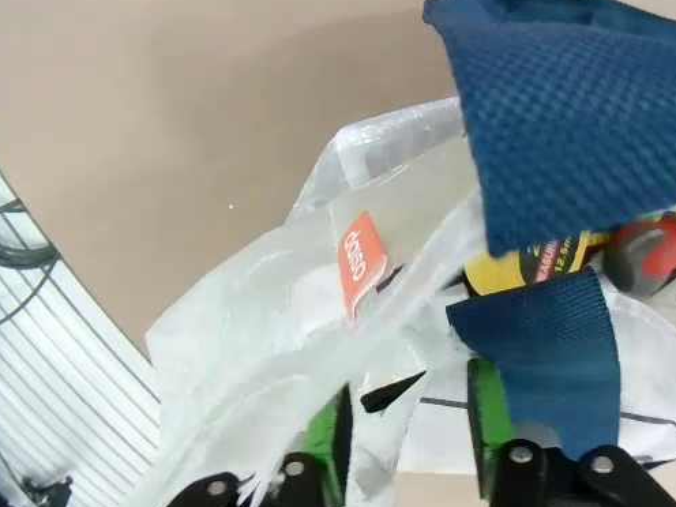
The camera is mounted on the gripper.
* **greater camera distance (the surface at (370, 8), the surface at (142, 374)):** the surface at (142, 374)
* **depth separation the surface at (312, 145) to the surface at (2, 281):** 9.3 in
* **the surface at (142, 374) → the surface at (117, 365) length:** 1.3 in
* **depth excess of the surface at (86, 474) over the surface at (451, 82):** 14.3 in
